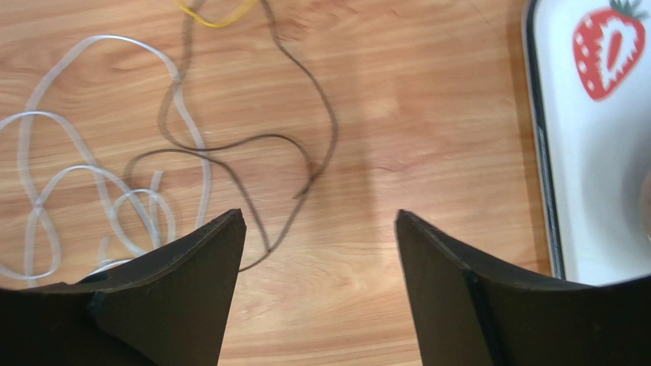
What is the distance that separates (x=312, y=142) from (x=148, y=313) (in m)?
0.183

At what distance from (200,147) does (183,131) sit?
1.7 centimetres

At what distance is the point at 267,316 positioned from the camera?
0.249 m

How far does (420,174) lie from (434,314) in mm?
150

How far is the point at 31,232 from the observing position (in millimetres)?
255

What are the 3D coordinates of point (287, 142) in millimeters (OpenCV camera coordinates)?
(-25, -29, 241)

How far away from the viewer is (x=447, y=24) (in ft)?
0.754

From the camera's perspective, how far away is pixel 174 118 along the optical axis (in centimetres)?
24.4

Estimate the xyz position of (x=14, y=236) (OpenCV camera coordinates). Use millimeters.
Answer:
(-242, 43, 256)

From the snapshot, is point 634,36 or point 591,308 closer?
point 591,308

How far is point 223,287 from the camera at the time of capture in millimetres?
118

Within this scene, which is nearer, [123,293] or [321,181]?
[123,293]

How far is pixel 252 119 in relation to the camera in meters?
0.241

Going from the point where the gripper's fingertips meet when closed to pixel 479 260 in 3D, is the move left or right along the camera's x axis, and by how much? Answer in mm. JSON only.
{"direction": "right", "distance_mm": 43}

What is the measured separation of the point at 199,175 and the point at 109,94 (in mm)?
92

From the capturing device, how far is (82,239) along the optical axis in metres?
0.254

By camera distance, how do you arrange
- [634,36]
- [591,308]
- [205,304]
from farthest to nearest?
[634,36]
[205,304]
[591,308]

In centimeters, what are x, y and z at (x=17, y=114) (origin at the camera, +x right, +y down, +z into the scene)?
(-23.3, -5.2, 25.0)

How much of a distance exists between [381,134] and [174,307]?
18.7cm

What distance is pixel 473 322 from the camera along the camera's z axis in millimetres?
73

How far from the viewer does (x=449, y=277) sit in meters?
0.087

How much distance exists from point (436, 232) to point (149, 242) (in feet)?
0.730

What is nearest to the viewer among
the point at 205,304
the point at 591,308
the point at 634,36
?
the point at 591,308

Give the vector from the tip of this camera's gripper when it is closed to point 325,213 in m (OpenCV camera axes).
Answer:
(0.004, 0.006, 0.093)

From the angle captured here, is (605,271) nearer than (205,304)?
No

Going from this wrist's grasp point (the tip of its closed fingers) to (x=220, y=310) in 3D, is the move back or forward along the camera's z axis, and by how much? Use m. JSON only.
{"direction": "back", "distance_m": 0.035}

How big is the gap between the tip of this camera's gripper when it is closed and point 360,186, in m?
0.096
